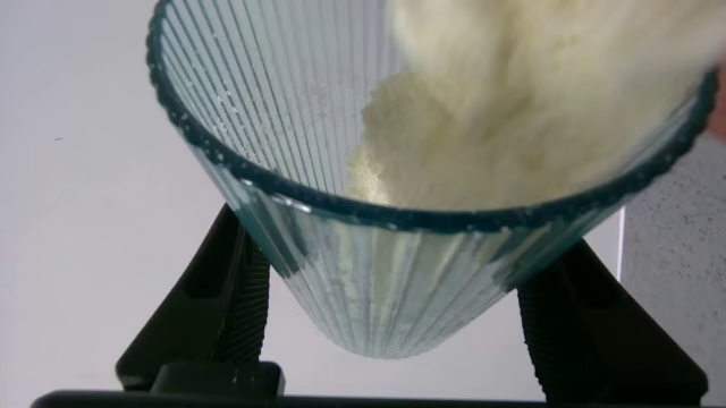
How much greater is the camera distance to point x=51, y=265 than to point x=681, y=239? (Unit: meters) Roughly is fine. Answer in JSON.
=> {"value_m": 0.13}
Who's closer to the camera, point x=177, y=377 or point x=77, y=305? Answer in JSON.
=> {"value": "point x=177, y=377"}
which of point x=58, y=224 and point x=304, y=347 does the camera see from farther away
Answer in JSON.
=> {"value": "point x=304, y=347"}
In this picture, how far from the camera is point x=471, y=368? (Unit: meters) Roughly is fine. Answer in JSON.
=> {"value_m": 0.52}
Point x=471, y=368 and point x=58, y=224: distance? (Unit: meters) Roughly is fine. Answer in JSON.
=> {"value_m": 0.54}
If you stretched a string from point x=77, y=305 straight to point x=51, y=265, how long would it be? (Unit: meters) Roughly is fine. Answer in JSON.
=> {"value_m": 0.06}
